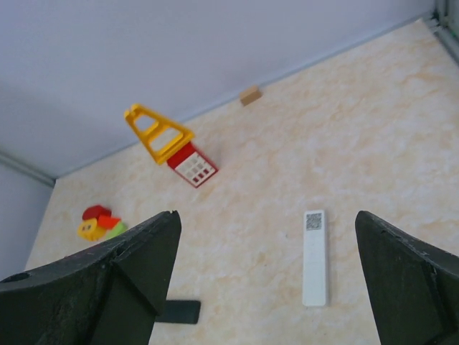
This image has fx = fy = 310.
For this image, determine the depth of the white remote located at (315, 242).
The camera is 48.5 cm from the white remote located at (315, 242).

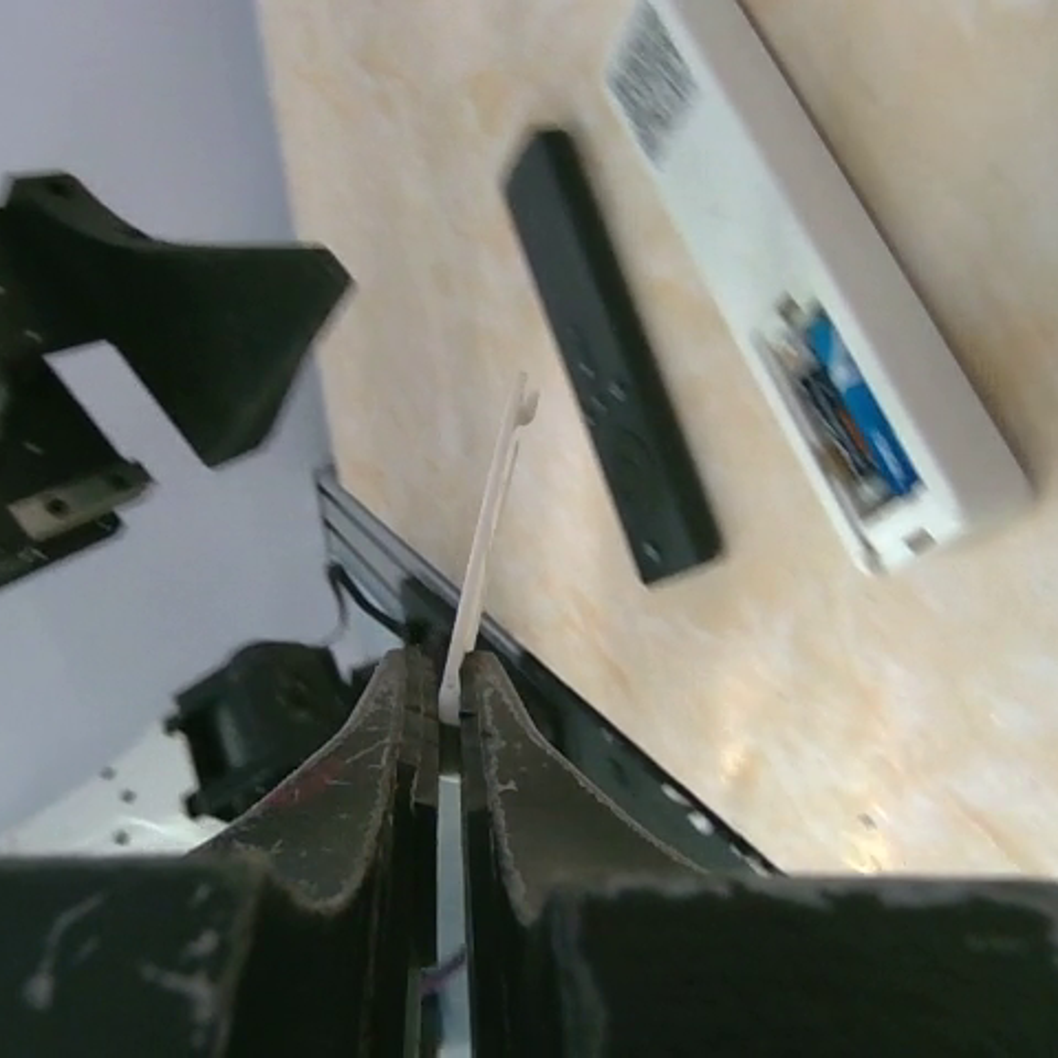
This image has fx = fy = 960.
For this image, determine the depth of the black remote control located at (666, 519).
The camera is 29.1 cm from the black remote control located at (666, 519).

